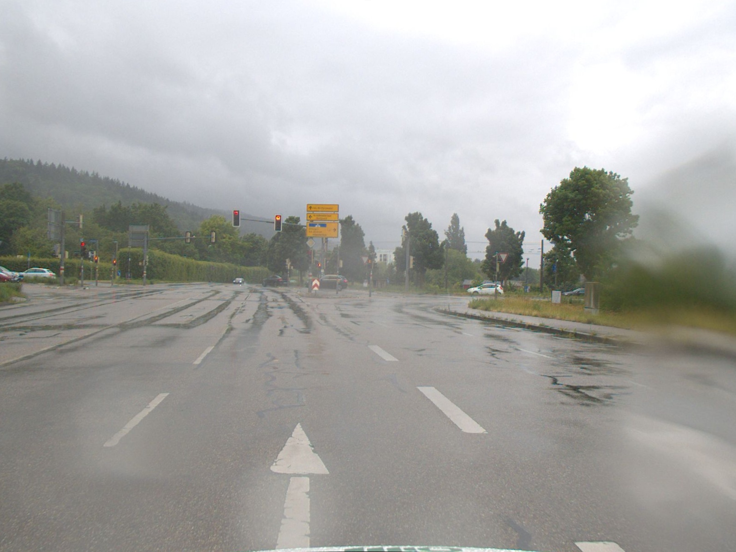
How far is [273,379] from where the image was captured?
35.4 feet

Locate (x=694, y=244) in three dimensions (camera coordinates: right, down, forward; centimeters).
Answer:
(1950, -183, 4441)

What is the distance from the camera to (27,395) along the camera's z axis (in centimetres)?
940

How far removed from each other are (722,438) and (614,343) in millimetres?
12429

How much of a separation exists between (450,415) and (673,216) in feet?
176

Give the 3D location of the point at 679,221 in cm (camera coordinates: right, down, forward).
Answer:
(2310, -388, 5516)

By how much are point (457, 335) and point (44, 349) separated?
10.7m

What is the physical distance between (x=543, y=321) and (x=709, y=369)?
36.8ft

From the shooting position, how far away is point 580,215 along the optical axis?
5425 centimetres

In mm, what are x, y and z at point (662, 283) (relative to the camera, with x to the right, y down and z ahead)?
(17057, 413, 43112)

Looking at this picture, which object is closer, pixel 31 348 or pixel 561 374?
pixel 561 374

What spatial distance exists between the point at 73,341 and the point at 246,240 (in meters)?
43.3

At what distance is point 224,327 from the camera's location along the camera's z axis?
20.8m

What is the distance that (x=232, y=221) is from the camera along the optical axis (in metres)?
59.2

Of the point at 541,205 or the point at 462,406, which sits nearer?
the point at 462,406

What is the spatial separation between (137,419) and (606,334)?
48.4ft

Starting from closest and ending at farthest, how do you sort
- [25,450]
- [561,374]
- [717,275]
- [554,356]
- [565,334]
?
[25,450] → [561,374] → [554,356] → [565,334] → [717,275]

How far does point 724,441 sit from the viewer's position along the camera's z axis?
7.20m

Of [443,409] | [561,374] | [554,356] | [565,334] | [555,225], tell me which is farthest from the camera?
[555,225]

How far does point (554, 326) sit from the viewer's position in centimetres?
2378

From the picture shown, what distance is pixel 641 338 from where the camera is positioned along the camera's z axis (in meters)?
18.6

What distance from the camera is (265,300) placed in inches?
2352

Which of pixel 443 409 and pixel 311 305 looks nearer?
pixel 443 409
